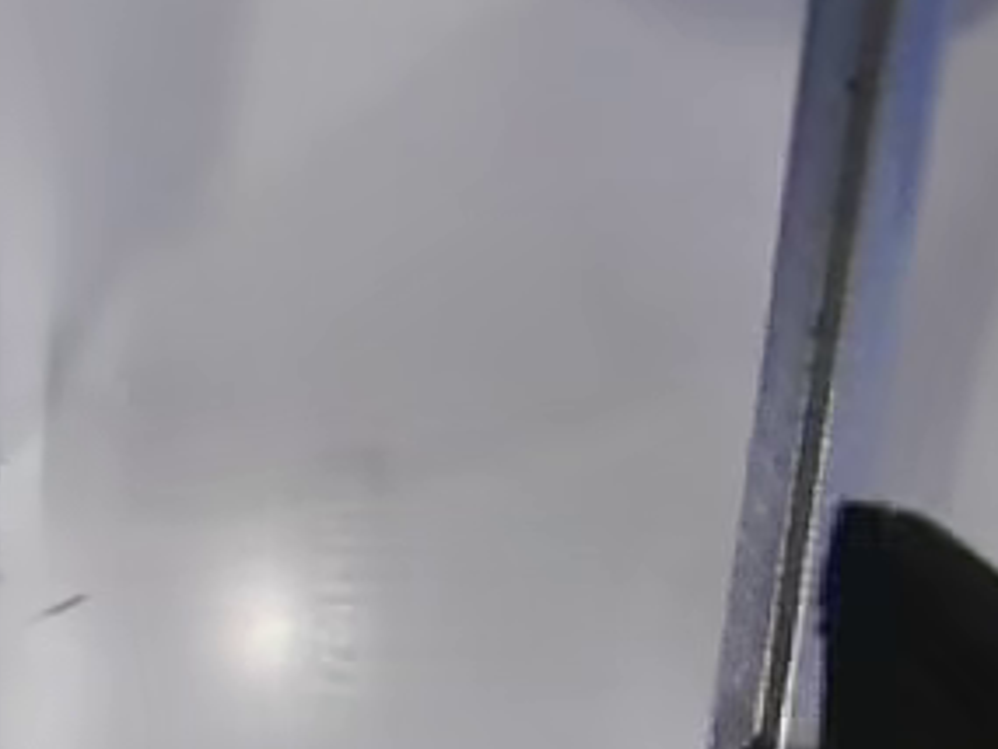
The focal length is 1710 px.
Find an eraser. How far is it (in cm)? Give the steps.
Pixel: (386, 400)
Edges: (3, 380), (748, 452)
Size in the image = √((748 − 3)² + (452 − 380)²) = 748 px
Actual size ≈ 6.0 cm
Depth = focal length × actual size / size in the image = 1710 × 6.0 / 748 = 13.7 cm
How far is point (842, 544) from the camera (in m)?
0.112
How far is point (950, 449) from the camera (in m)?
0.181
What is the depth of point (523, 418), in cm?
13.7
